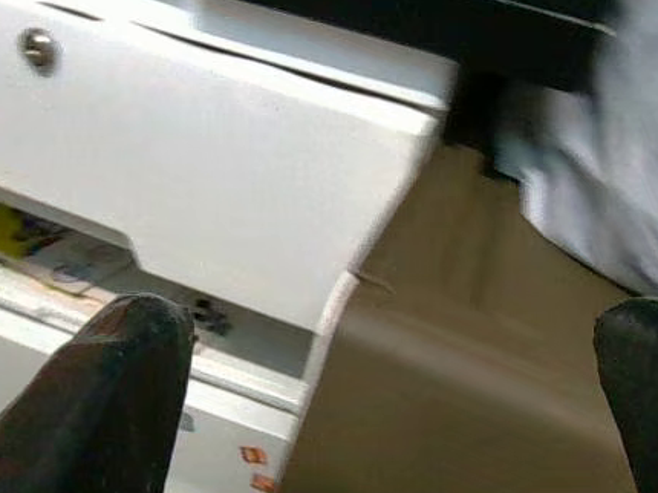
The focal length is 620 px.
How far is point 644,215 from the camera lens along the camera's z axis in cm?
28.1

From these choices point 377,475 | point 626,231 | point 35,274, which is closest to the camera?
point 377,475

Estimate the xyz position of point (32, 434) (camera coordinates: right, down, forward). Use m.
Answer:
(-0.029, 0.019, 0.060)

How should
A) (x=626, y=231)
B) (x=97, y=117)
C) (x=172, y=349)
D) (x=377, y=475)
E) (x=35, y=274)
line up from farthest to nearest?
(x=35, y=274) > (x=97, y=117) > (x=626, y=231) > (x=377, y=475) > (x=172, y=349)

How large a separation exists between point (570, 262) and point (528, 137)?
8.7 cm

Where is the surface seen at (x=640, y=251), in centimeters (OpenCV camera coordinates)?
(15.1, 0.3, 29.2)

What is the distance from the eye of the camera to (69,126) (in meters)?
0.36

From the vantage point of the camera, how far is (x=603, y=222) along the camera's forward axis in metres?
0.30

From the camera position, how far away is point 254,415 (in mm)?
488

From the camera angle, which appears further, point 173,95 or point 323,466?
point 173,95

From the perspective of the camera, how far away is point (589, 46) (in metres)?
0.28

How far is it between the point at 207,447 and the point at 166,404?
0.45 metres

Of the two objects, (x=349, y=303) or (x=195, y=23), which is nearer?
(x=349, y=303)

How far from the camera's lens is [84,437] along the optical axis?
6.2 cm

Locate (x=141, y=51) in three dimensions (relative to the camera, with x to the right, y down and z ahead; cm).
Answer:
(-9.8, -10.1, 32.7)

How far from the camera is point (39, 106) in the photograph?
0.36m

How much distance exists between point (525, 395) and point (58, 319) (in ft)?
1.38

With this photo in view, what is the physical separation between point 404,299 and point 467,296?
0.03 metres

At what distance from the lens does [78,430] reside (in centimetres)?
6.2

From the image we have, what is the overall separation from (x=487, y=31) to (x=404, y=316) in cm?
15.2

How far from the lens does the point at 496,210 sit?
0.34 metres

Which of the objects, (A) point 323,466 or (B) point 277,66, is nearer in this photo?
(A) point 323,466

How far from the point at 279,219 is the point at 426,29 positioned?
0.13 m
